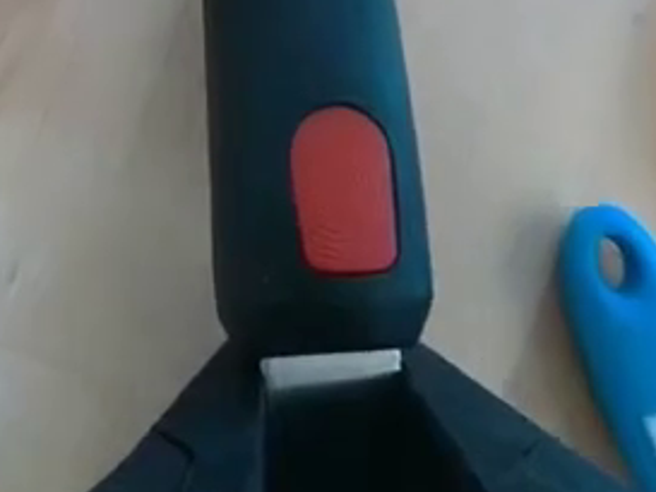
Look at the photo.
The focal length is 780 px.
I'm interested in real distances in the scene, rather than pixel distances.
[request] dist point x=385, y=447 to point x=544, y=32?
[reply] Around 75 mm.
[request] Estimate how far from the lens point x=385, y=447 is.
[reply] About 93 mm from the camera.
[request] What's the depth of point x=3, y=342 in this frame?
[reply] Roughly 102 mm from the viewpoint.
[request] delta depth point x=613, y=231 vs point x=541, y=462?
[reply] Looks like 53 mm.
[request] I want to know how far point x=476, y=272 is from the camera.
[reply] About 123 mm from the camera.
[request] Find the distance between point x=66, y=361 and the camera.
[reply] Estimated at 104 mm.
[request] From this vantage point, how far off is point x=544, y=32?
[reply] Depth: 130 mm.
